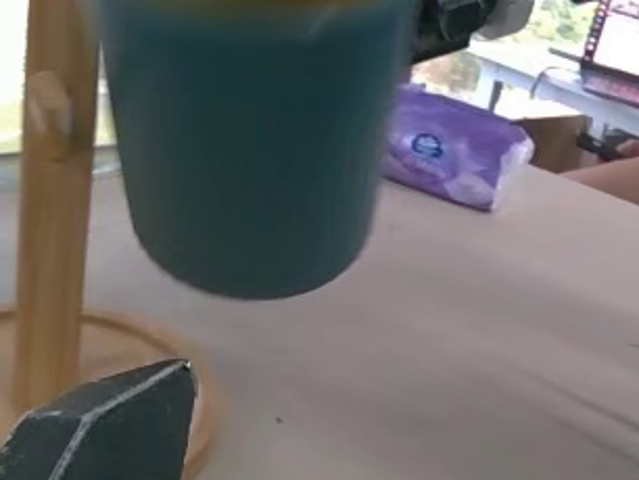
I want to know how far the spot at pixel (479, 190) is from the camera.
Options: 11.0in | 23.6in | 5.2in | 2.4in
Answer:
23.6in
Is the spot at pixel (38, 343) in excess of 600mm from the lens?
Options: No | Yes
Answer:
No
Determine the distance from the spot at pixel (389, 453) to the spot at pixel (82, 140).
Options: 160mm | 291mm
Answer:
160mm
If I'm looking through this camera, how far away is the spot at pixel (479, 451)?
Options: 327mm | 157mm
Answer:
327mm
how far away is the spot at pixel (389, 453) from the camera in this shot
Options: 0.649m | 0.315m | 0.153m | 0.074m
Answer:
0.315m
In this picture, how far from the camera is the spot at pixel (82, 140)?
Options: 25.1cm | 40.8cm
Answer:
25.1cm
